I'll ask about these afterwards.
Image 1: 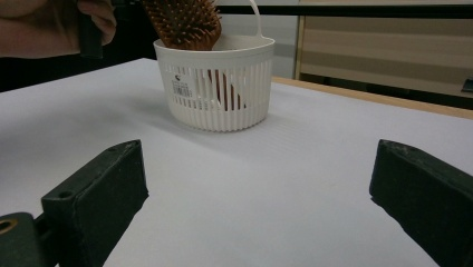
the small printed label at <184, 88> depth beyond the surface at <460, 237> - 22.1 centimetres
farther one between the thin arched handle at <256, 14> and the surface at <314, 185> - the thin arched handle at <256, 14>
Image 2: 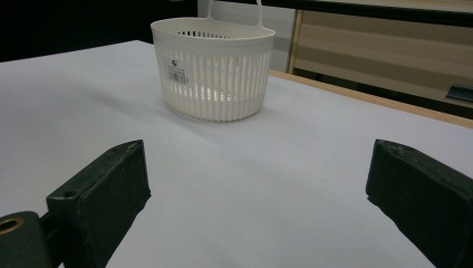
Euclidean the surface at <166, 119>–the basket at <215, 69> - 9.2 centimetres
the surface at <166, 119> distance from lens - 30.8 centimetres
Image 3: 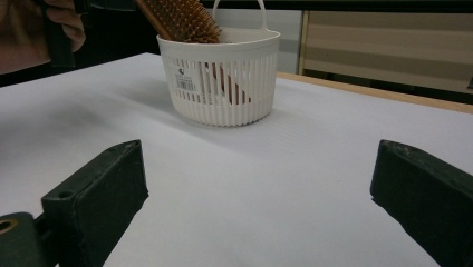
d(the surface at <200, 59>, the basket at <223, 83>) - 3.8 centimetres
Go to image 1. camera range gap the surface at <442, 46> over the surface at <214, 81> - 78.9 centimetres
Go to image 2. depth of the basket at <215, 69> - 27.1 centimetres
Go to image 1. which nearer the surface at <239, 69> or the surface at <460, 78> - the surface at <239, 69>
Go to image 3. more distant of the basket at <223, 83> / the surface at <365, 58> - the surface at <365, 58>
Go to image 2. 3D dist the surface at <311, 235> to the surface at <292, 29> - 141.4 centimetres
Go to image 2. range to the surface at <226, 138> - 27.7 centimetres
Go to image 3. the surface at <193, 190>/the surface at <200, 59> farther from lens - the surface at <200, 59>
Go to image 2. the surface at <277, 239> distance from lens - 17.2 centimetres
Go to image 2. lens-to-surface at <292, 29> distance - 139.1 centimetres
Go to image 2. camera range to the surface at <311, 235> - 17.6 centimetres
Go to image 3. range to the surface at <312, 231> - 17.4 centimetres
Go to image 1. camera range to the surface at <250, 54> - 26.2 centimetres
